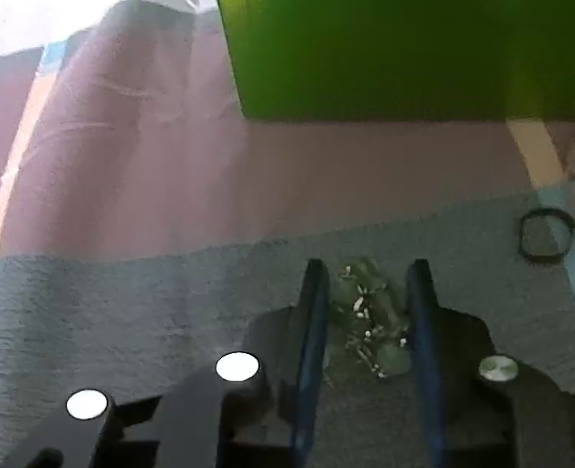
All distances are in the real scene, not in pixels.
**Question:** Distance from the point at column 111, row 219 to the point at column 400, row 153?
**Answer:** ~10.4 centimeters

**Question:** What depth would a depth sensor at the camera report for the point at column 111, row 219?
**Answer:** I'd estimate 16.5 centimeters.

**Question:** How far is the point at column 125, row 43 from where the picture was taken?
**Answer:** That's 19.7 centimeters.

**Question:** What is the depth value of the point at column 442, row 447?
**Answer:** Estimated at 6.6 centimeters.

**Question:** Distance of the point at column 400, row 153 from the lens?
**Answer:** Roughly 16.9 centimeters from the viewpoint.

